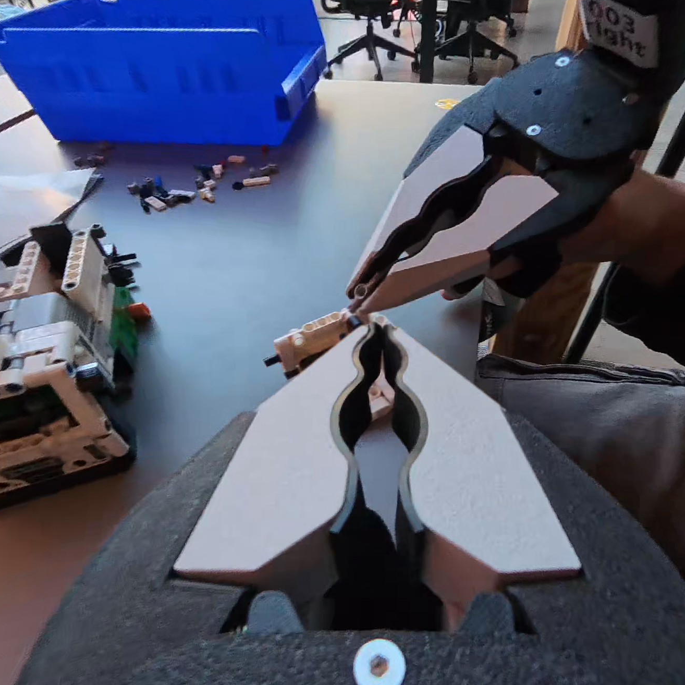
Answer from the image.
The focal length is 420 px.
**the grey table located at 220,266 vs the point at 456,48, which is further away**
That's the point at 456,48.

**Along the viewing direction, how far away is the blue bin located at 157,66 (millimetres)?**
I'd say 450 mm.

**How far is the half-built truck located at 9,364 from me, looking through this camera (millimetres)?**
189 mm.

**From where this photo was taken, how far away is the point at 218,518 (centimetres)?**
7.2 cm from the camera.

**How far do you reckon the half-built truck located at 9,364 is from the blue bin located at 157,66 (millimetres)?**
They're about 378 mm apart.

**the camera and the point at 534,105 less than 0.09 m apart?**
No.

